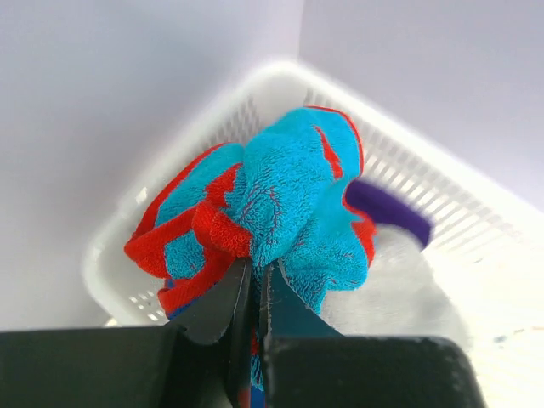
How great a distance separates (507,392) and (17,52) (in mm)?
457

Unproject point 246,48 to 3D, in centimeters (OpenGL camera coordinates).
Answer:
(-2.7, 13.7, -28.7)

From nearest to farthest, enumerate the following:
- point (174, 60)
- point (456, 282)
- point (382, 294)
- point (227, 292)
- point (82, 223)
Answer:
point (227, 292), point (174, 60), point (82, 223), point (382, 294), point (456, 282)

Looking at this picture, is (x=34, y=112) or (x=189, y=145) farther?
(x=189, y=145)

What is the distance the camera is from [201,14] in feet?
0.709

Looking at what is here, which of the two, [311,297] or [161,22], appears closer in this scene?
[311,297]

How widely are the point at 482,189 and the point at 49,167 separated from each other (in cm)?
30.9

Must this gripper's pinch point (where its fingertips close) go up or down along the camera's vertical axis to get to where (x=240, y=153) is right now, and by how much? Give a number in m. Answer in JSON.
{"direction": "up", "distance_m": 0.051}

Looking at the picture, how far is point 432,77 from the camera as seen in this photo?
0.275 m

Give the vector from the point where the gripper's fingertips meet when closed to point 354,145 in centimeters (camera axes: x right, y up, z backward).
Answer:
(4.7, 5.5, -1.8)

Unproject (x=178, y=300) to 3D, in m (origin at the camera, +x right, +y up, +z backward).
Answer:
(-0.041, -0.039, -0.137)

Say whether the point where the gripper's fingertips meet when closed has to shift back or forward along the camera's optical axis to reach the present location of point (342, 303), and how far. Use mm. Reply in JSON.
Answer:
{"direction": "forward", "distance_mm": 111}

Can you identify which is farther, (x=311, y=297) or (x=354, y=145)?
(x=354, y=145)

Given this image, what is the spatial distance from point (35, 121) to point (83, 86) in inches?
1.21

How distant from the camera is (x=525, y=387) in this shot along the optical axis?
1.062 ft

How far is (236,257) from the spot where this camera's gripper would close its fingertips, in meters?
0.017

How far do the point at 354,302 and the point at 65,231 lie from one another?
223 mm

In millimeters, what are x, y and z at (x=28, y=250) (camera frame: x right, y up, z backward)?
(-165, -29, -217)

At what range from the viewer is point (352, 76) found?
33.0 centimetres

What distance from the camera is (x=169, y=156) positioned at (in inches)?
10.68

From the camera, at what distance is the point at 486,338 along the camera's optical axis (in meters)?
0.335

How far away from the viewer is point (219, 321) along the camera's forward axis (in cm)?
7.6

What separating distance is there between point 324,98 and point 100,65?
183 millimetres

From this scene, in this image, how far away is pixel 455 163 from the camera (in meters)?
0.272

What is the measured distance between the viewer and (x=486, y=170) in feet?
1.024

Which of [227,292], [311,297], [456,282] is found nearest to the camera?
[227,292]

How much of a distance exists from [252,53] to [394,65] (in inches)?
5.01
